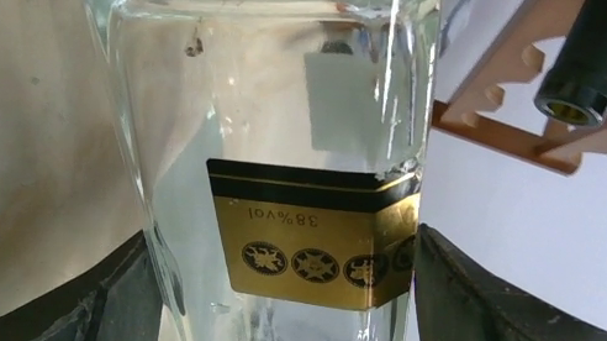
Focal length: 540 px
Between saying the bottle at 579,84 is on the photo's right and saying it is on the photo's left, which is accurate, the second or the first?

the first

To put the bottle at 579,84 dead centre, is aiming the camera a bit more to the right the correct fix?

yes

